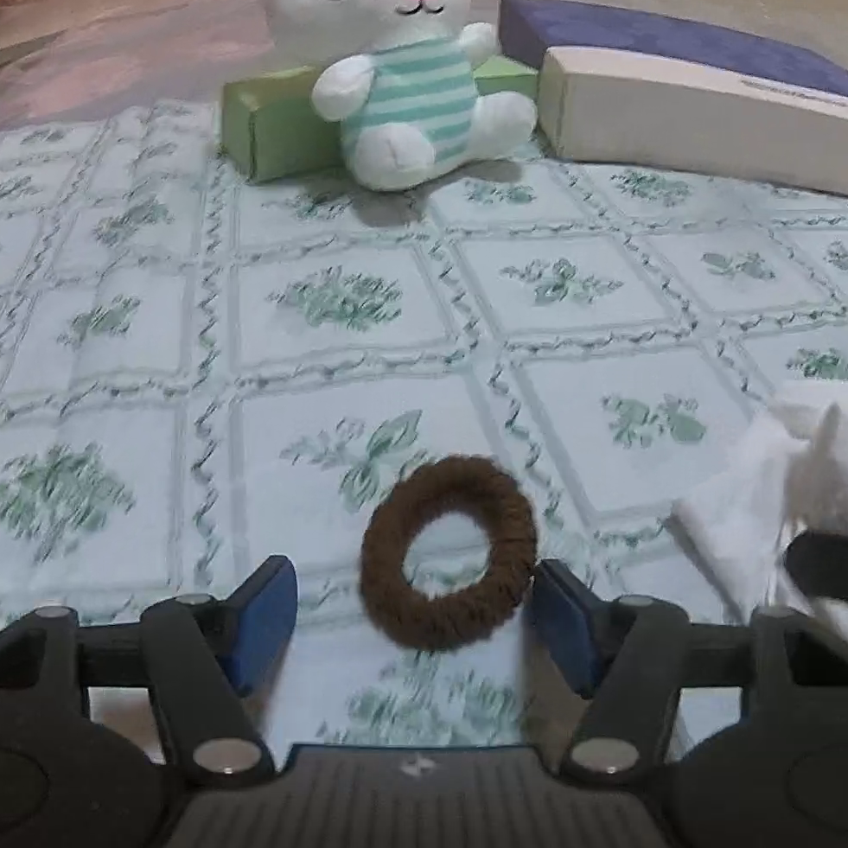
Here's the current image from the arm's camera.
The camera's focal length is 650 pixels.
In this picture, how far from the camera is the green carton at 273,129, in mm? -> Close to 316 mm.
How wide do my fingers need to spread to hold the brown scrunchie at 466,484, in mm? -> It's about 45 mm across.
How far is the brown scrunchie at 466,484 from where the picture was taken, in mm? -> About 179 mm from the camera.
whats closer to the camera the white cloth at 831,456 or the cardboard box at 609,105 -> It's the white cloth.
